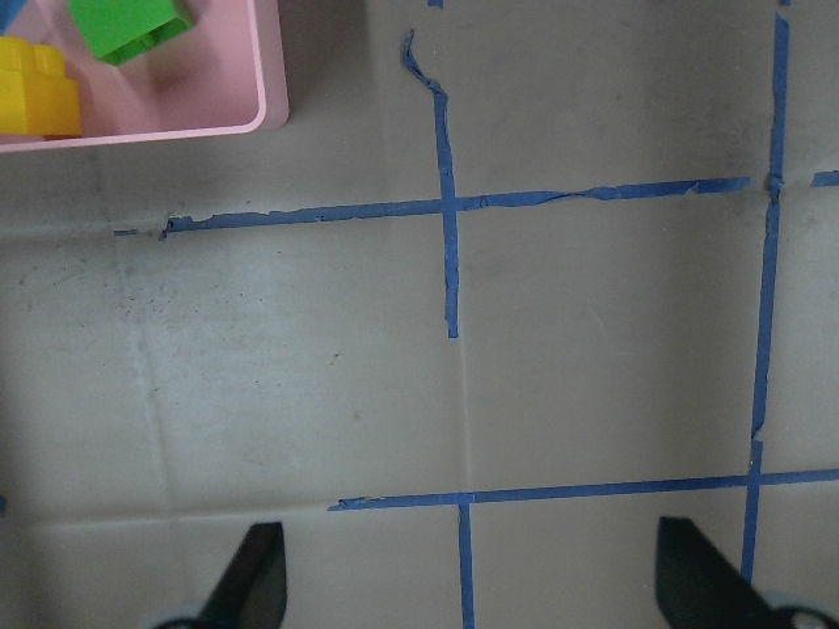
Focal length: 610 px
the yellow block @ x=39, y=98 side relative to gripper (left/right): left
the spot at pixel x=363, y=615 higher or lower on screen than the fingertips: lower
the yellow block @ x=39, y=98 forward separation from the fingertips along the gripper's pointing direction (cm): 25
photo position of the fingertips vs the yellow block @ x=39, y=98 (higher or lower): lower
